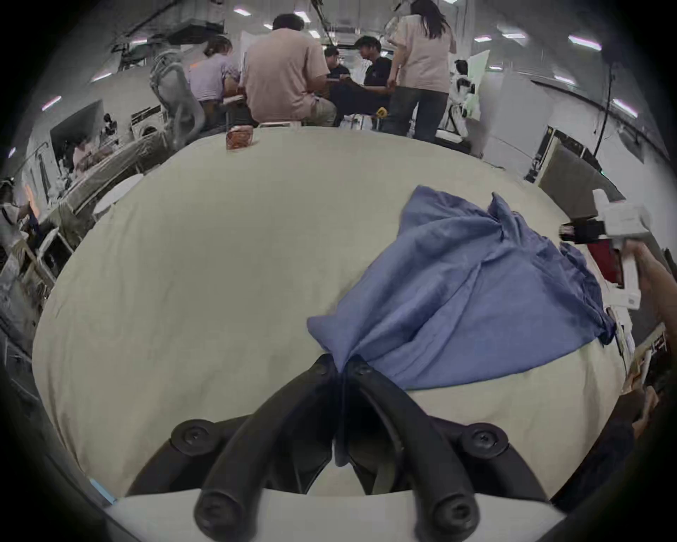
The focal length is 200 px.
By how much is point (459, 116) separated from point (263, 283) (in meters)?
3.28

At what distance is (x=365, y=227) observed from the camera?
28.1 cm

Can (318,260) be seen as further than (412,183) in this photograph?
No

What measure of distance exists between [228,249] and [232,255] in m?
0.01

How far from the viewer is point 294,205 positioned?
306 mm

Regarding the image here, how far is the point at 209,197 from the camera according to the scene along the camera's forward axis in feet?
1.06

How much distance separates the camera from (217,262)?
22.0 cm

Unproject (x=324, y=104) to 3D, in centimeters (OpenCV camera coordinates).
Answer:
(-9.5, -114.3, 106.4)

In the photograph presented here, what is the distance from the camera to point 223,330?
0.542 feet

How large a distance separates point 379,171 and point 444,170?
0.830 feet

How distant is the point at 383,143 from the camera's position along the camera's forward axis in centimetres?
61.3

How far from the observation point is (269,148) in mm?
507

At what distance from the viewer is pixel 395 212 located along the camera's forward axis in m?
0.31

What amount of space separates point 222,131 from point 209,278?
4.820ft

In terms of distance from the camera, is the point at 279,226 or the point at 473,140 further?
the point at 473,140

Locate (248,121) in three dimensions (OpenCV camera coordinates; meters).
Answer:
(-0.644, -1.070, 1.072)

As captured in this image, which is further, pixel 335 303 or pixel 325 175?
pixel 325 175

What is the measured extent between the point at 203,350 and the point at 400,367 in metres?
0.17

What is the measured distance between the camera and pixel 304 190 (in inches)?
13.41

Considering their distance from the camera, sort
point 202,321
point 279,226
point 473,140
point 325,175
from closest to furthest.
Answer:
1. point 202,321
2. point 279,226
3. point 325,175
4. point 473,140

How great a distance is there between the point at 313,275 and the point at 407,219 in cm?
17.5

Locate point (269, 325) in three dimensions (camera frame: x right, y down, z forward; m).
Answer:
(-0.064, 0.049, 0.175)

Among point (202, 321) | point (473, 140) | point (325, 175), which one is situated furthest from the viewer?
point (473, 140)
